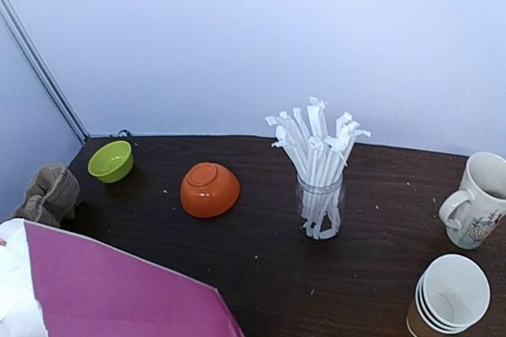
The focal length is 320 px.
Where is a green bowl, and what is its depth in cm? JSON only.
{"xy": [111, 162], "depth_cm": 73.0}
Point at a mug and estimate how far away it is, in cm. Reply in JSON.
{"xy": [491, 186], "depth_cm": 35.9}
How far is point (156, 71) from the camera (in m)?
0.642
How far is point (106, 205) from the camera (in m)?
0.672
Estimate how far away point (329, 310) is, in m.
0.428
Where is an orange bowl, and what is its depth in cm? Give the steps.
Location: (209, 192)
Endpoints: (180, 190), (239, 190)
Size in the image = 239 - 180 = 59 px
Real size ≈ 10.9 cm
Distance = focal length * real size / size in the image = 320 * 10.9 / 59 = 59.1 cm
